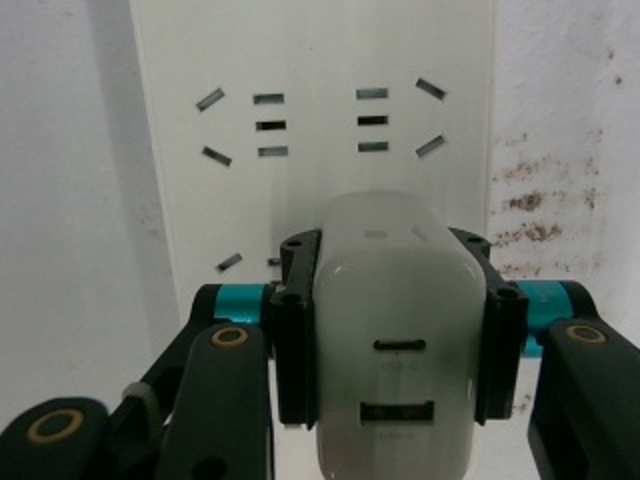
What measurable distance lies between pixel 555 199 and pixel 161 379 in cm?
12.8

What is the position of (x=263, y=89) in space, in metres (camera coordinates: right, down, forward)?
(-0.014, -0.037, 0.106)

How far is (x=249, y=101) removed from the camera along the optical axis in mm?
107

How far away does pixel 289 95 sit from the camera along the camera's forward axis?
0.106 m

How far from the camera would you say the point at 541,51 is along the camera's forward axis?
0.127 meters

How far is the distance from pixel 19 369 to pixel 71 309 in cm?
3.4

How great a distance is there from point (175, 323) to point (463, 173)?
0.359 feet

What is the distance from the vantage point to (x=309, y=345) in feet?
0.252

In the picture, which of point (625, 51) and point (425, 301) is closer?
point (425, 301)

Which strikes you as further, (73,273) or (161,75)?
(73,273)

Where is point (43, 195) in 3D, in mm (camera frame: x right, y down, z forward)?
(-91, -15, 145)

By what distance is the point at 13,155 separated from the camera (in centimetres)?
14.2

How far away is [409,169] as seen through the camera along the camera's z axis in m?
0.110

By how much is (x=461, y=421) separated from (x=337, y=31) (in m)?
0.089

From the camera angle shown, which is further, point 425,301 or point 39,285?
point 39,285

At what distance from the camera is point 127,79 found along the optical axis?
13.4cm

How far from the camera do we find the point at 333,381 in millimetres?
78

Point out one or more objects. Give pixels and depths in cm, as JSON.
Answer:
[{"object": "white charger", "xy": [397, 341], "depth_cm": 7.5}, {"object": "white power strip", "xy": [313, 151], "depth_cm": 11.0}]
